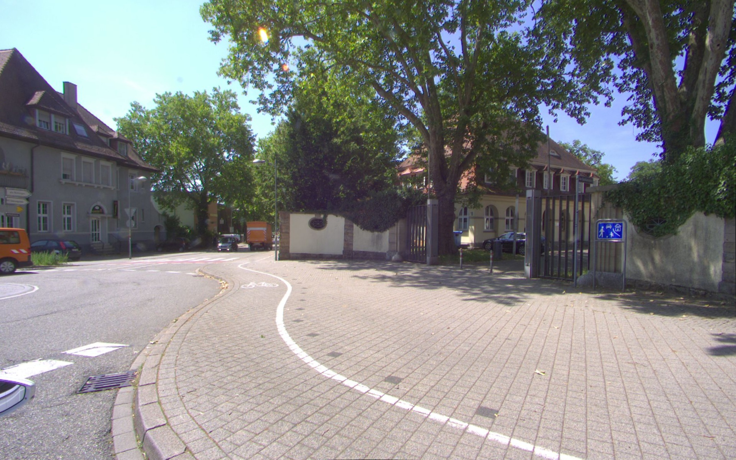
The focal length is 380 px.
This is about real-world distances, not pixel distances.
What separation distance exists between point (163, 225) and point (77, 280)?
111 feet

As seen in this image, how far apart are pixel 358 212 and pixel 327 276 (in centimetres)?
871

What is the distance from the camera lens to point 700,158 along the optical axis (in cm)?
874

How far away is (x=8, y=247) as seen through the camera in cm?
1600

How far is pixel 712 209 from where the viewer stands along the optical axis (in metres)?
8.39

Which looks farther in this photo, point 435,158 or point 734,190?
point 435,158

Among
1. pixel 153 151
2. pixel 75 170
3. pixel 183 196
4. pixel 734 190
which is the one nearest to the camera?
pixel 734 190

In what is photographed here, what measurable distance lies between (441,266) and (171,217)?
3781 cm

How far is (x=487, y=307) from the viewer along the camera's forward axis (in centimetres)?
780

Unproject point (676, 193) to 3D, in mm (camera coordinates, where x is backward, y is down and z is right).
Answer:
(-9189, -1015, 7522)

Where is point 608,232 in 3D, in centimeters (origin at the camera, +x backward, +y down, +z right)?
(-1009, -13, 643)

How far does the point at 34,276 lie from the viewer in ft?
46.8

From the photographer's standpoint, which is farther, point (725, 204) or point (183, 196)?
point (183, 196)

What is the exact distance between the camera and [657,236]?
9.82 m

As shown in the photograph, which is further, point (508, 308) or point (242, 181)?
point (242, 181)

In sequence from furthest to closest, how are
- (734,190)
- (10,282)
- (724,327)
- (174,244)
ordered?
(174,244) > (10,282) > (734,190) > (724,327)

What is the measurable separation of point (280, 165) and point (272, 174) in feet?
6.13

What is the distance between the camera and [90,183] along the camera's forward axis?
3186cm

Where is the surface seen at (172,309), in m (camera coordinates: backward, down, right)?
(-7.81, 1.44, -4.07)

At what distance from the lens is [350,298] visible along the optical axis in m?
8.80

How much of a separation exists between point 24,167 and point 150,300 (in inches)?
1053

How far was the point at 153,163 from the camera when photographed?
44746 mm

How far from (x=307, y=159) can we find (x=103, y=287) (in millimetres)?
12926
